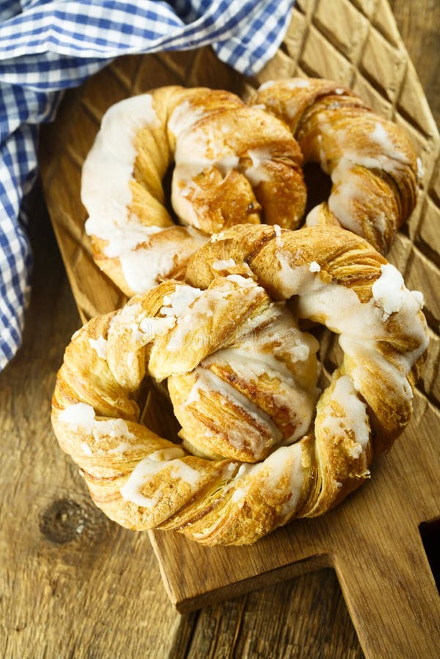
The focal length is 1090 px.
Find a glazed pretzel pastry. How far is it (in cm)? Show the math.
Position in the image: (243, 386)
Edge pixels: (81, 471), (416, 292)
Span in the image = sqrt((416 - 81)**2 + (471 - 292)**2) = 380 px
Actual span ~ 14.0 cm
Depth = focal length * actual span / span in the image = 1090 * 14.0 / 380 = 40.2 cm
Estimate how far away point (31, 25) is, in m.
0.45
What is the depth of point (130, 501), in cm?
40.4
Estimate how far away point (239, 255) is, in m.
0.41
